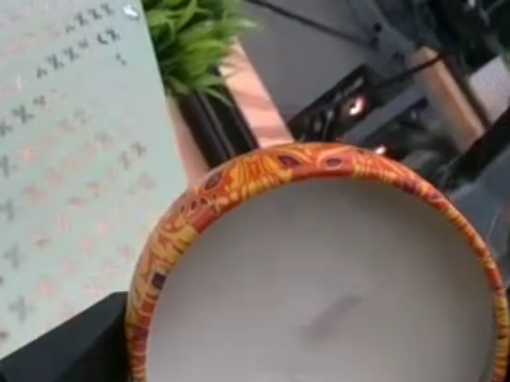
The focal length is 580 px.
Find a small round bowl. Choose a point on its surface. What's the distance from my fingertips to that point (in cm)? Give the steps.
Where the fingertips would meet: pixel (308, 328), depth ~ 11.0 cm
Small round bowl: pixel (308, 191), depth ~ 8.7 cm
Forward = object depth - fingertip depth = 8.7 - 11.0 = -2.3 cm
Right of the fingertips ~ -0.2 cm
Down from the fingertips ~ -2.5 cm
Straight-line distance = sqrt(forward**2 + right**2 + down**2) = sqrt((-2.3)**2 + (-0.2)**2 + (-2.5)**2) = 3.4 cm
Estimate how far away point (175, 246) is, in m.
0.084
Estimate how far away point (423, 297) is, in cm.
9.4
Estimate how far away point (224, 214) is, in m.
0.087
